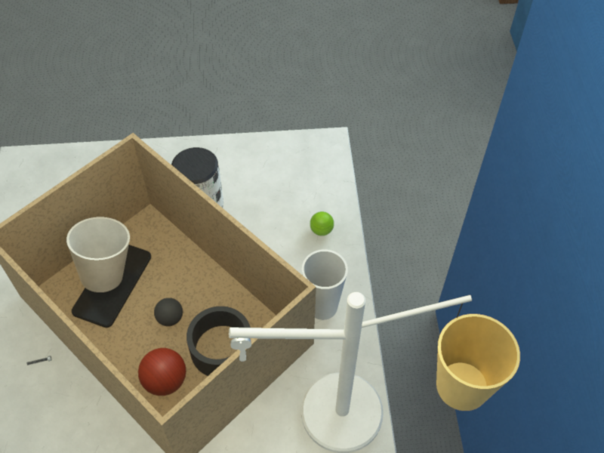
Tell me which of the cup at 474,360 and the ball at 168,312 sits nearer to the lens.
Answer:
the cup
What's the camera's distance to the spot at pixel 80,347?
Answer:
roughly 39.3 inches
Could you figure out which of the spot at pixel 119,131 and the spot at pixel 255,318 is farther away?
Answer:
the spot at pixel 119,131
